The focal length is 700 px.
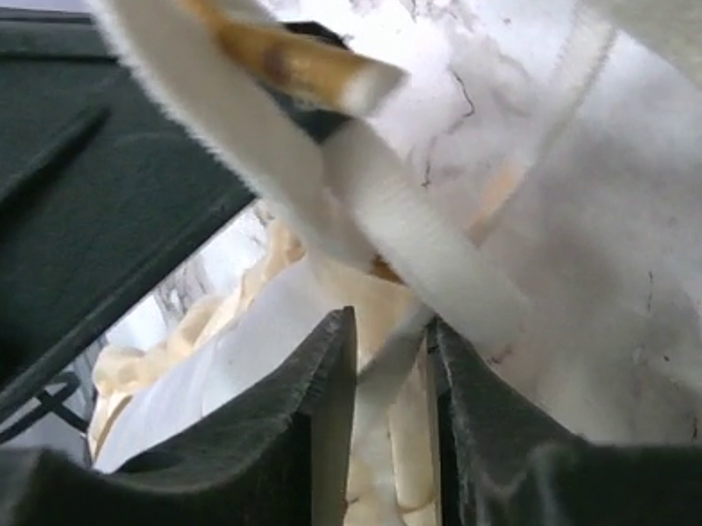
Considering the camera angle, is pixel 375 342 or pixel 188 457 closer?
pixel 188 457

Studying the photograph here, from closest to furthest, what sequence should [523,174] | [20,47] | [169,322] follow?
[20,47] → [523,174] → [169,322]

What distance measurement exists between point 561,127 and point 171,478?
4.92 inches

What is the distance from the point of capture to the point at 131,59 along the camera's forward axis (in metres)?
0.067

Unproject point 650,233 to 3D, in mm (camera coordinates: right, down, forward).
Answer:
(63, -6, 142)

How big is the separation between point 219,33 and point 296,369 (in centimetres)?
5.4

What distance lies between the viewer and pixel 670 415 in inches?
5.43

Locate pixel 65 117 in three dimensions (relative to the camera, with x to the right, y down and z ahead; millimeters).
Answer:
(-41, -21, 103)

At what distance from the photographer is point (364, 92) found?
72 mm

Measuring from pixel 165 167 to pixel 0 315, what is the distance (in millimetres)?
36

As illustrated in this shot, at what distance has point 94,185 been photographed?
0.347 feet

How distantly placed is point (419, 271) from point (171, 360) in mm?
202

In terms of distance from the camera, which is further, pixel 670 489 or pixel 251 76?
pixel 251 76

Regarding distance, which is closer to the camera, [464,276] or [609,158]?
[464,276]

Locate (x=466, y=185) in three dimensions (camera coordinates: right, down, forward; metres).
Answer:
(0.032, -0.021, 0.189)

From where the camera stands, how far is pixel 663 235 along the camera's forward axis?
0.139 m

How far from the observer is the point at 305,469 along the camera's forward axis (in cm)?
8.3

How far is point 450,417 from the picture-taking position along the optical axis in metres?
0.089

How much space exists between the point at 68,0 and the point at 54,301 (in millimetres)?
488

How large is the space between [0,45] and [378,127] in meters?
0.138

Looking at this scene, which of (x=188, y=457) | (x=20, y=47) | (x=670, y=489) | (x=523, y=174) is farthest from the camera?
(x=523, y=174)

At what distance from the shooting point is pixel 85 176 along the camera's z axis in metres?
0.105

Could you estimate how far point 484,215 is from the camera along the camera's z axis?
0.180 metres
